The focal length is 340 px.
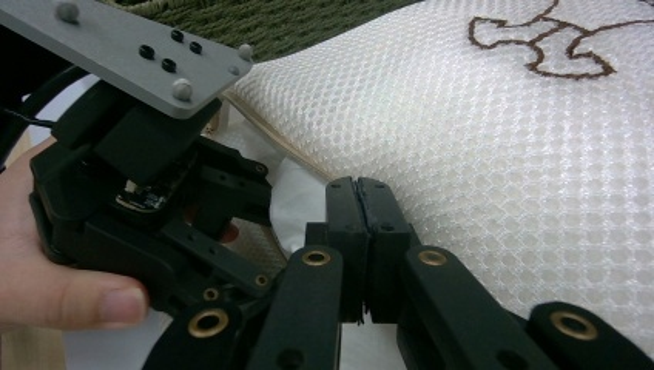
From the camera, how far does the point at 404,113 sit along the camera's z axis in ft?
0.489

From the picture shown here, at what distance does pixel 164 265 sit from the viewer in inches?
4.70

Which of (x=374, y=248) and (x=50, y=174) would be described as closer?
(x=374, y=248)

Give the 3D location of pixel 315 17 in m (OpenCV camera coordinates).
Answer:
(-0.009, -0.153, 0.303)

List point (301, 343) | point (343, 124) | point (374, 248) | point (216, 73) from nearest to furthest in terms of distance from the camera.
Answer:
point (301, 343), point (374, 248), point (216, 73), point (343, 124)

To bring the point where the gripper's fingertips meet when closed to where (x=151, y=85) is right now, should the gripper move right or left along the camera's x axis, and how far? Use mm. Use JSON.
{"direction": "left", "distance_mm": 59}

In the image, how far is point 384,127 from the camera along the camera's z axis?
14.4 centimetres

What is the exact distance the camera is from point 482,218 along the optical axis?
0.097m

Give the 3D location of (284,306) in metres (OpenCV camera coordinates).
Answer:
(-0.007, 0.020, 0.057)

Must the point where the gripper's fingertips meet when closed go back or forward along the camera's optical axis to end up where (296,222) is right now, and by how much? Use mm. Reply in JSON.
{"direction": "forward", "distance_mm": 32}

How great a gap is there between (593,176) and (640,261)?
0.024 meters

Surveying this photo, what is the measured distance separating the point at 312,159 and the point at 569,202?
0.100 metres

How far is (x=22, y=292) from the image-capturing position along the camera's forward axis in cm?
12.1

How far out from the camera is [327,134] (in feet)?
0.499

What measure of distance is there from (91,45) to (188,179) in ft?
0.224

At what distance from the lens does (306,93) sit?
0.552 ft

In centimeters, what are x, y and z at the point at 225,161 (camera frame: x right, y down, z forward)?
(-5.3, -1.3, 17.7)

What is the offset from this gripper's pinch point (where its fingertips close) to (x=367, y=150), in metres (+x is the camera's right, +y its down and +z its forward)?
(0.008, -0.023, 0.026)

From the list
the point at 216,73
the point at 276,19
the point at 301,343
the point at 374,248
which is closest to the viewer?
the point at 301,343

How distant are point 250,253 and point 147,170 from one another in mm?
102

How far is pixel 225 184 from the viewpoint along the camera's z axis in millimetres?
169

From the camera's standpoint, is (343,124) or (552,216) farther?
(343,124)

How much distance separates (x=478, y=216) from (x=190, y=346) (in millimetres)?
82

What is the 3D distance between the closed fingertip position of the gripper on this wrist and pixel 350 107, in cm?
6.4

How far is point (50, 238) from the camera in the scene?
0.395 feet

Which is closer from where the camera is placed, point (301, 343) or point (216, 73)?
point (301, 343)

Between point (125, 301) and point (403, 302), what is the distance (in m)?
0.097
